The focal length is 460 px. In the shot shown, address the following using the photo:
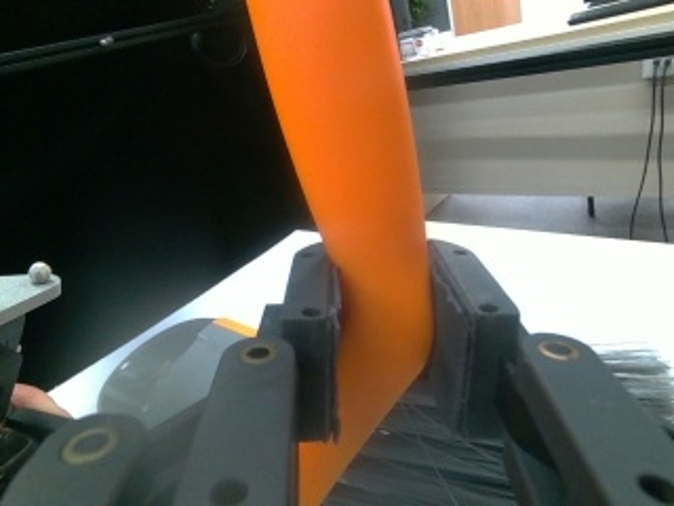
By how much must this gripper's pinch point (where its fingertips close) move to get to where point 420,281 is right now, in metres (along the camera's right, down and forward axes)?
(0.008, -0.001, -0.021)

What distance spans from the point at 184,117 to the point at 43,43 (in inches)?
14.49

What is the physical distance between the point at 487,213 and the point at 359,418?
5.838 ft

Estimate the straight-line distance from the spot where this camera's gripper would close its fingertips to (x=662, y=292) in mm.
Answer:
325

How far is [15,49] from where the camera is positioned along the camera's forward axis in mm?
985

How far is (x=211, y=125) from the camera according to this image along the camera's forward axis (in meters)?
1.368

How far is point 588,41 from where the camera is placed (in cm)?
93.2

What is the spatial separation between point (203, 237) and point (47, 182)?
42.1cm

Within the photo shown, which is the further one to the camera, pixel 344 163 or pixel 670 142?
pixel 670 142

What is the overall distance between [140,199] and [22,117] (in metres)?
0.310

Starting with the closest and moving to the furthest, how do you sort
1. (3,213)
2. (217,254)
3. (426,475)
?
(426,475) < (3,213) < (217,254)

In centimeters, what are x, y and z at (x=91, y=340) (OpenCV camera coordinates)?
(-59.8, 21.3, 111.4)

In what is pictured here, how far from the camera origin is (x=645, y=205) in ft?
4.182

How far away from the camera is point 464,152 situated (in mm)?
1536

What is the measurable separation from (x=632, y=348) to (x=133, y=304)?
45.19 inches

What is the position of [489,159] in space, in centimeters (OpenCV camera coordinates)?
(50.0, -30.7, 149.4)

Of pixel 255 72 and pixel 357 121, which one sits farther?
pixel 255 72

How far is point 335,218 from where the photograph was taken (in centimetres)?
8.7

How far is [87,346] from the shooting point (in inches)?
43.55

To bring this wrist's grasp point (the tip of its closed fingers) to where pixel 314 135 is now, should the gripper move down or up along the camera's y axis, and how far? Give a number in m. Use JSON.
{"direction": "up", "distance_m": 0.027}

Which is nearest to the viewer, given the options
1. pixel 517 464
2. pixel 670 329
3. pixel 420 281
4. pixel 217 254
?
pixel 517 464

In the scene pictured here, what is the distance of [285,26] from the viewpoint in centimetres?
7.9

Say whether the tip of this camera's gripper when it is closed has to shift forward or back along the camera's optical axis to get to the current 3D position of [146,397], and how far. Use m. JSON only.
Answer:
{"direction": "forward", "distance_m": 0.260}

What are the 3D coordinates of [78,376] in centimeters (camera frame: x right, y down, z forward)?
(-25.0, 12.0, 44.3)

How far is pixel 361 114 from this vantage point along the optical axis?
0.081 meters

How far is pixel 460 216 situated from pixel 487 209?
0.110 metres
